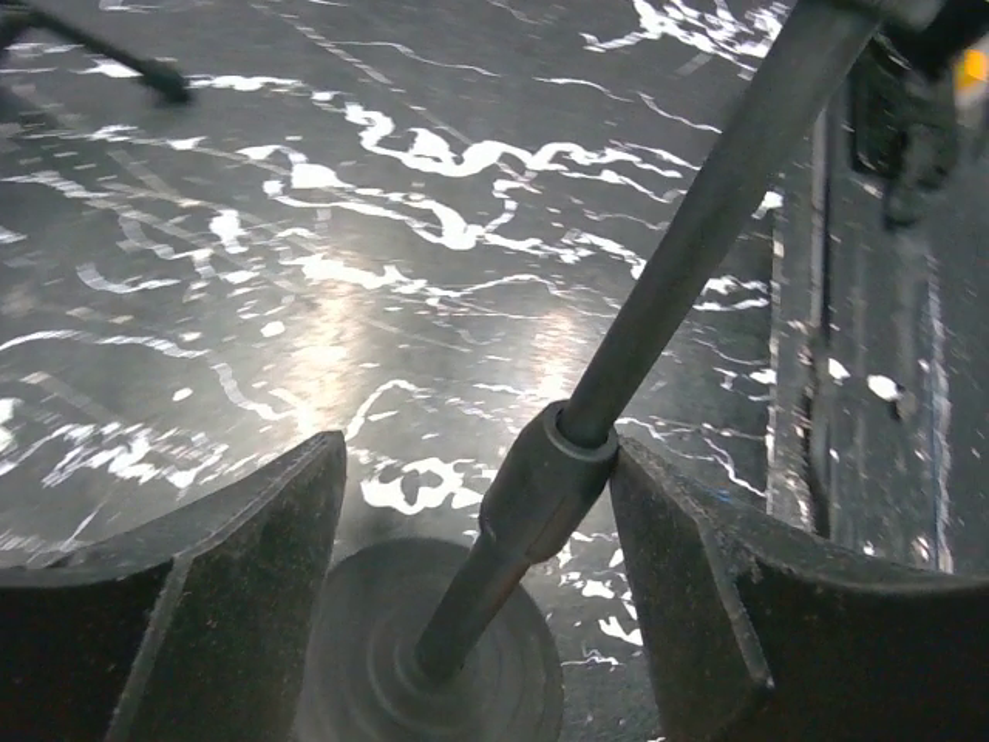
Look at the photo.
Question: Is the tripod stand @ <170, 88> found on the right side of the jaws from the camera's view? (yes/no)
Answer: no

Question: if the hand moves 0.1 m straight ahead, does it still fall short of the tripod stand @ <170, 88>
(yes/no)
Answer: yes

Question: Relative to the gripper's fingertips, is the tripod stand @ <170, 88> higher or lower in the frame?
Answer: higher

